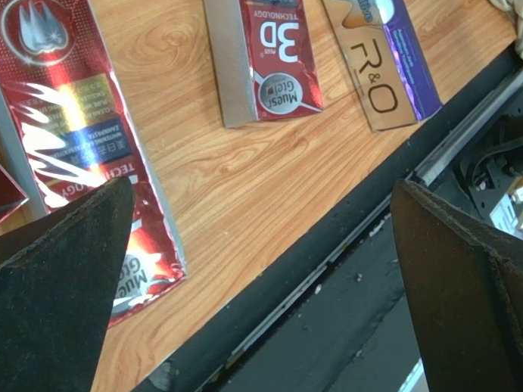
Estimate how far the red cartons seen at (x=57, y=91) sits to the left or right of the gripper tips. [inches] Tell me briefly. Around 4 inches to the left.
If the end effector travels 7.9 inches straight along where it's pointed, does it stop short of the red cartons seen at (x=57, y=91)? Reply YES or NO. NO
